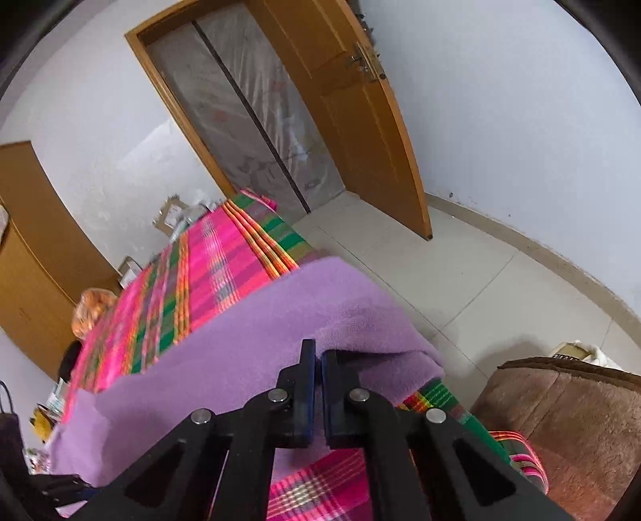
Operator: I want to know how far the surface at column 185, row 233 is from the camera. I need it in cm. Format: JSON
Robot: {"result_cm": 61.5}
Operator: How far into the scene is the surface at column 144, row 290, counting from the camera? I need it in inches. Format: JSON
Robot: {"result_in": 18.1}
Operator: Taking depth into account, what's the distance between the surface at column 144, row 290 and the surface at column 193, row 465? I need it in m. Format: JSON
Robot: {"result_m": 0.552}
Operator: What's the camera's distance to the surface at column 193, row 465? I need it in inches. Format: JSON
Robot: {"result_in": 1.8}
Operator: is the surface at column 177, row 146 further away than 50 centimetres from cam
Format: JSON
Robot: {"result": true}
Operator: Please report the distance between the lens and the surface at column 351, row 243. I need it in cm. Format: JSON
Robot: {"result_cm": 146.3}
